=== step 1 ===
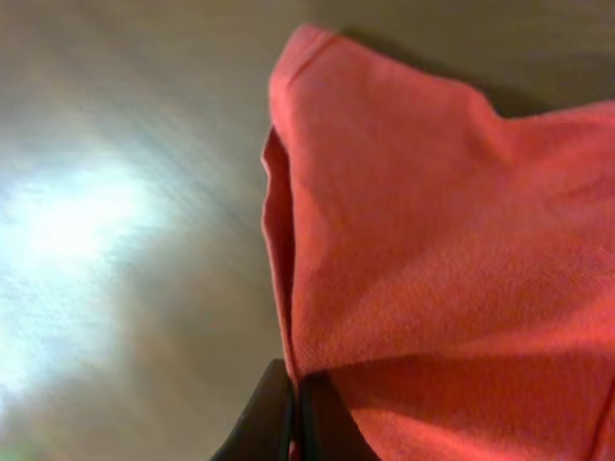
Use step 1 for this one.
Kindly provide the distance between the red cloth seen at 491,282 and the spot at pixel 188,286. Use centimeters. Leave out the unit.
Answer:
12.9
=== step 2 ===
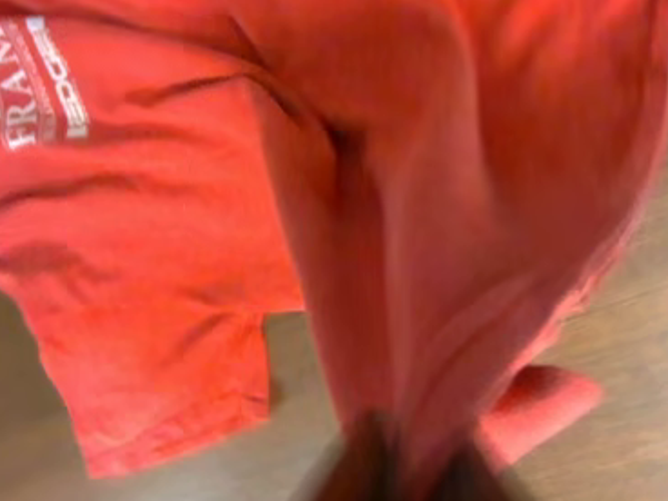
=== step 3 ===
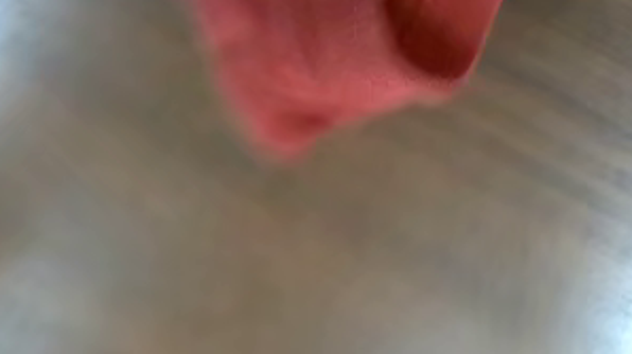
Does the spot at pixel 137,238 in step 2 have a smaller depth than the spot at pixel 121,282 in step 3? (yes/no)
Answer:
no
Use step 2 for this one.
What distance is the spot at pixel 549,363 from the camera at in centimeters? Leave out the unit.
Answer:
39.5
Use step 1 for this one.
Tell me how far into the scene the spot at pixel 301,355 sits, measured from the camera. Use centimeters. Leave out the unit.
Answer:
14.2
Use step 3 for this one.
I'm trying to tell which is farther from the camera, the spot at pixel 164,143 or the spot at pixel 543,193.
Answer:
spot at pixel 164,143
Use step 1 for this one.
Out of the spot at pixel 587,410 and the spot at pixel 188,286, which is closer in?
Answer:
spot at pixel 587,410
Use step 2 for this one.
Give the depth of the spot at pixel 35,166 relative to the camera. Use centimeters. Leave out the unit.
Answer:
48.4
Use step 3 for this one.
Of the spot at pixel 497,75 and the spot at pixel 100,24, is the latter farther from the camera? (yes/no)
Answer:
yes
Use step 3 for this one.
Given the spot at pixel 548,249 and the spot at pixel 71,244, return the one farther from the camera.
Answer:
spot at pixel 71,244
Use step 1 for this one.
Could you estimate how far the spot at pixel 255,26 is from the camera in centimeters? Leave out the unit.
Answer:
17.3
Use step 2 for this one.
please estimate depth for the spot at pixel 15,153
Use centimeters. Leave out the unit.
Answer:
48.6
